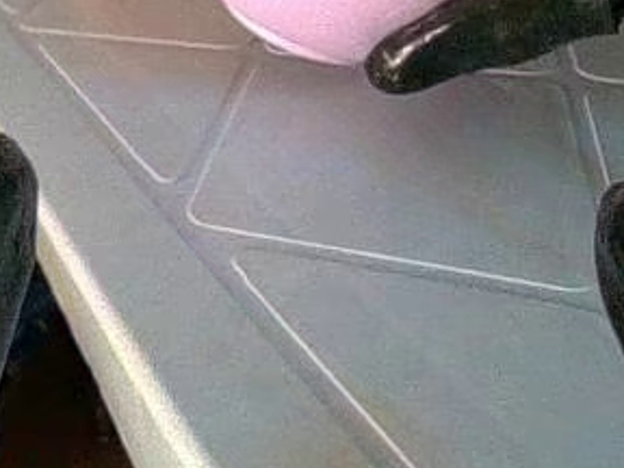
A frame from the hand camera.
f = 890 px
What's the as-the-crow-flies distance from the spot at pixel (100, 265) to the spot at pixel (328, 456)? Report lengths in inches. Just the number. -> 3.2
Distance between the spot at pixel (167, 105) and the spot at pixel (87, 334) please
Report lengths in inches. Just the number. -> 3.6
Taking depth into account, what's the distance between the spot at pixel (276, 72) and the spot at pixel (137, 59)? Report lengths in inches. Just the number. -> 2.1
